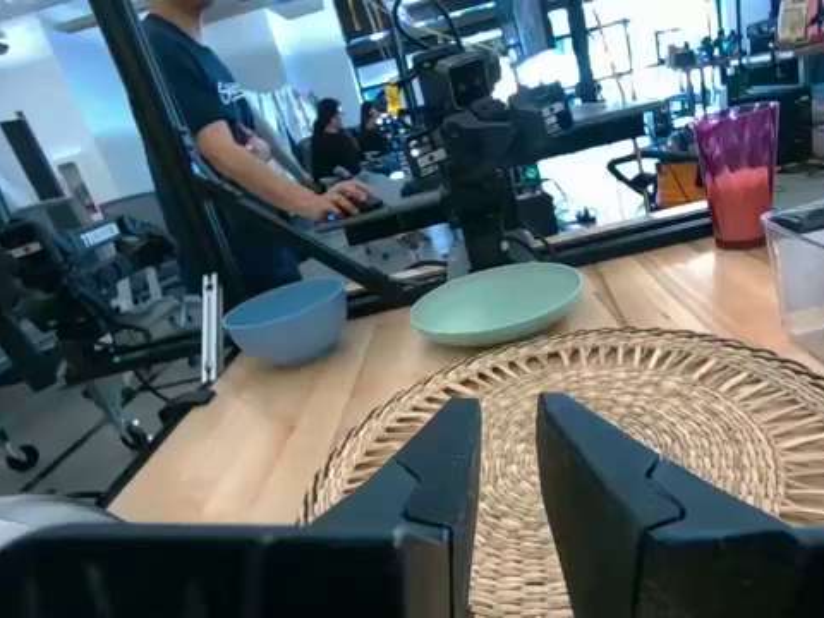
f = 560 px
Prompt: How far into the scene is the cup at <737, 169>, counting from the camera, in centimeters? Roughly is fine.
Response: 64 cm.

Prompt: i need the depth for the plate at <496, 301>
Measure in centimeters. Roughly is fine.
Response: 67 cm.

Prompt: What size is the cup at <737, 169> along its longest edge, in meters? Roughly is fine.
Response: 0.16 m.

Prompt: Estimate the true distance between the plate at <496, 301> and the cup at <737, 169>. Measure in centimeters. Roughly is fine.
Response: 32 cm.

